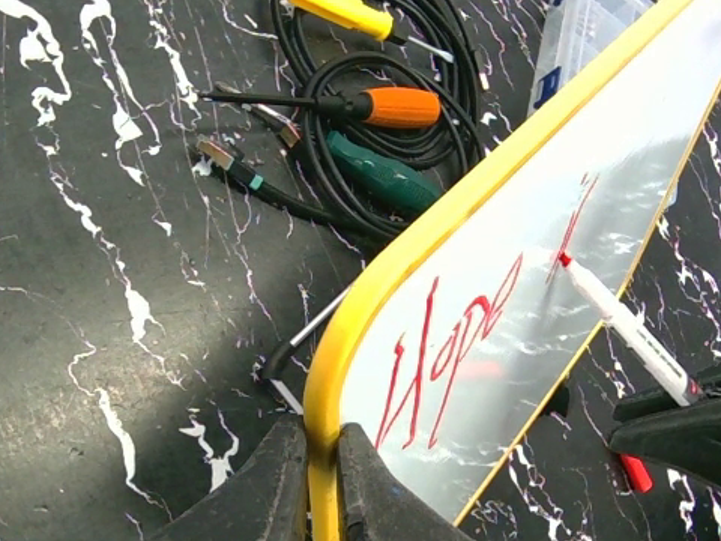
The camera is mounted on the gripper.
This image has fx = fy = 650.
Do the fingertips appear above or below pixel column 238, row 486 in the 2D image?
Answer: above
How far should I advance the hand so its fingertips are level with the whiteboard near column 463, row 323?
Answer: 3.8cm
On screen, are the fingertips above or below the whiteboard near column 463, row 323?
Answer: below
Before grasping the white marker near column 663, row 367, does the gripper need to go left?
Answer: nope
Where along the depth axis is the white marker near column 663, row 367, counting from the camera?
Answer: 25.7cm
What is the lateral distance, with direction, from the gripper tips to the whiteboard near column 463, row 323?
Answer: 3.9cm right
